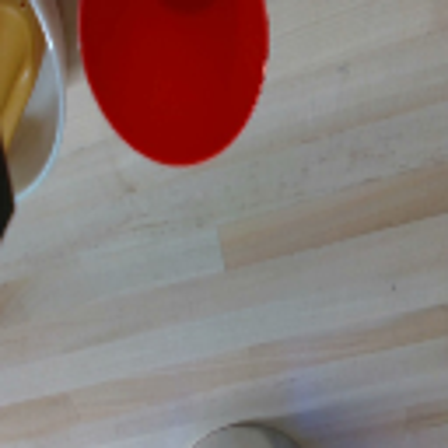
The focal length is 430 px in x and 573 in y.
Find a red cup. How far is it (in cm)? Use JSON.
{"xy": [176, 82], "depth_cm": 21.2}
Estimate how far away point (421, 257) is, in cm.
33.8
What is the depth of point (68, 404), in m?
0.419
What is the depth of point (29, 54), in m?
0.218
